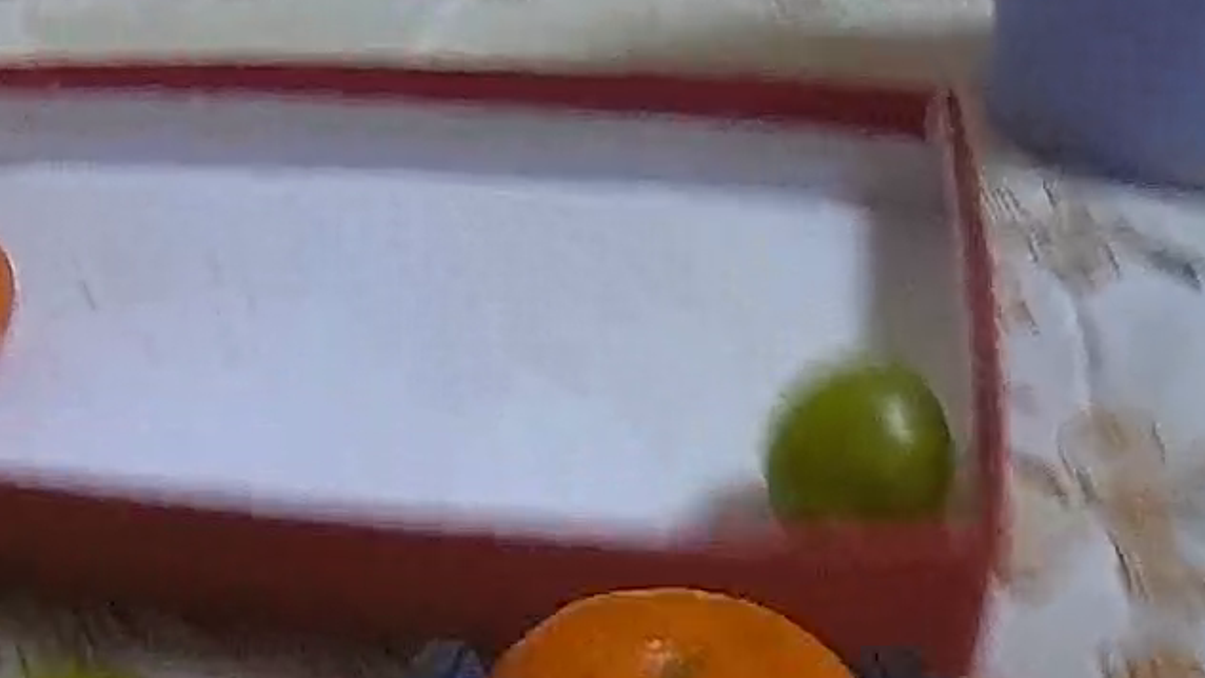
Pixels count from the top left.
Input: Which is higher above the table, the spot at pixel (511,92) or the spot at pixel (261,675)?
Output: The spot at pixel (511,92).
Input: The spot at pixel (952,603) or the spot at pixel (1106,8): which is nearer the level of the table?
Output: The spot at pixel (952,603).
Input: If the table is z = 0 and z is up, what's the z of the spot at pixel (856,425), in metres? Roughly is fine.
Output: 0.03 m.
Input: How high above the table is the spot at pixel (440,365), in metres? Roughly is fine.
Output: 0.00 m.
